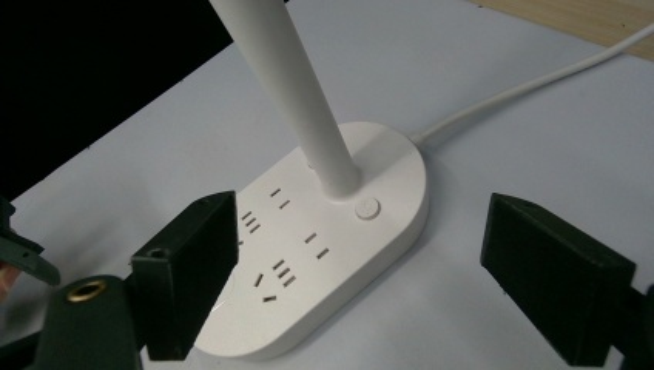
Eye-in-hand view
Of the surface at (421, 353) and the surface at (395, 74), the camera is farther from the surface at (395, 74).
The camera's distance to the surface at (588, 125) comes out to 8.4 inches.
Seen from the camera, the surface at (284, 232) lies at a depth of 8.1 inches.
Looking through the camera, the surface at (579, 261) is about 2.6 inches away.
